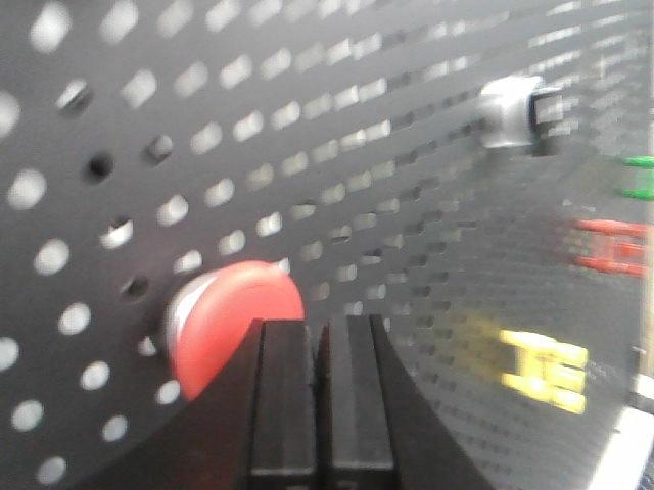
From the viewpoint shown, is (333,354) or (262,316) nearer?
(333,354)

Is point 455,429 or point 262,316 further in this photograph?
point 455,429

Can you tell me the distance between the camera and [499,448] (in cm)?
32.6

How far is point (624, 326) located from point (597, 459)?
14.4cm

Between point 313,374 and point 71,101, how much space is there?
3.43 inches

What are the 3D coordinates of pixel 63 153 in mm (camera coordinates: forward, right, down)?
(122, -61, -17)

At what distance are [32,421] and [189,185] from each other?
7.0 cm

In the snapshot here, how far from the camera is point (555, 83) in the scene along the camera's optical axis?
0.316m

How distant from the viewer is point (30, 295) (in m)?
0.119

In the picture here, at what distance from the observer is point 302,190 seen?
0.171 m

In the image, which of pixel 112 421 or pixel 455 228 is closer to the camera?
pixel 112 421

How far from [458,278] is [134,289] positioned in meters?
0.171

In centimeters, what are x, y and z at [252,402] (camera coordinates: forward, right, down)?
(8.1, -1.0, 2.8)

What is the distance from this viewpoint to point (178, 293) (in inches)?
5.75

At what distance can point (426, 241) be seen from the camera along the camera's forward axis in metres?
0.231

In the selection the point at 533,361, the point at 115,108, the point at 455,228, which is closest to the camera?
the point at 115,108

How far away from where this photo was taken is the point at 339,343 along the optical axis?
0.098 m

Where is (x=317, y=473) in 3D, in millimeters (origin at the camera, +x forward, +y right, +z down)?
(71, 0, 34)

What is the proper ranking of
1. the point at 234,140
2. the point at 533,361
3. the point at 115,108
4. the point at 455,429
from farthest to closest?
the point at 533,361 → the point at 455,429 → the point at 234,140 → the point at 115,108

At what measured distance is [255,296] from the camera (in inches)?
5.39

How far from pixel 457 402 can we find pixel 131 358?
0.196 meters

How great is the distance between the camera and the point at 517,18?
26.3cm

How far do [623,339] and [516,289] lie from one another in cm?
33.3
